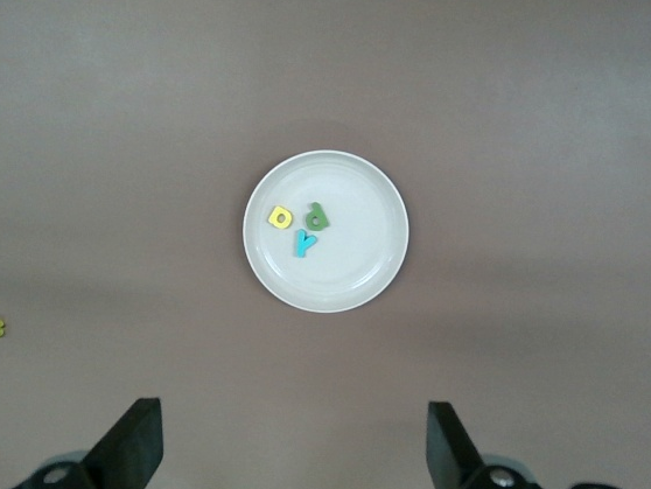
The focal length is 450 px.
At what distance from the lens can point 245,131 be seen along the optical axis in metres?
0.542

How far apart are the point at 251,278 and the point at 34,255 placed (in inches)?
10.97

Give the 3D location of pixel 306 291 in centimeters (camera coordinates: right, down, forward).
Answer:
(-2.4, 5.9, 57.3)

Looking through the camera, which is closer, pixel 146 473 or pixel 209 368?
pixel 146 473

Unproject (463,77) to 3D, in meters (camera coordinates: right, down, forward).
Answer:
(0.163, -0.196, 0.529)

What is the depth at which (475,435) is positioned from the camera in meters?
0.626

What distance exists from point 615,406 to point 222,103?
659 mm

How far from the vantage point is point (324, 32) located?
51.8cm

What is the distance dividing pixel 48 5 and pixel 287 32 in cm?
27.3

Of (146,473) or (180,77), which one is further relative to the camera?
(180,77)

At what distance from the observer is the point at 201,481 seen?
646mm

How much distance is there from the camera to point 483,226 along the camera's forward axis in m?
0.565

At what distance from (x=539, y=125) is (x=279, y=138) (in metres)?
0.313

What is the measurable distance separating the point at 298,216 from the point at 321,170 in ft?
0.206

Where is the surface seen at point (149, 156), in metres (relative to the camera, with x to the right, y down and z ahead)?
(-0.213, -0.106, 0.548)

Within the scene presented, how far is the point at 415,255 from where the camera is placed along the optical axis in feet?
1.880

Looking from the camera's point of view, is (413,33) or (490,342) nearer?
(413,33)

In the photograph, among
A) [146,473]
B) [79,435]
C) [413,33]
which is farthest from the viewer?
[79,435]

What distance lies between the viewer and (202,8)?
1.683 ft

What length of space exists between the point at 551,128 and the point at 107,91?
0.531m

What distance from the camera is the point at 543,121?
539 millimetres

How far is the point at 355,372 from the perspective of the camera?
607 millimetres

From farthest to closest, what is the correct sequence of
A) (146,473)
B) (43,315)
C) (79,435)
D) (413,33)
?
(79,435) → (43,315) → (413,33) → (146,473)
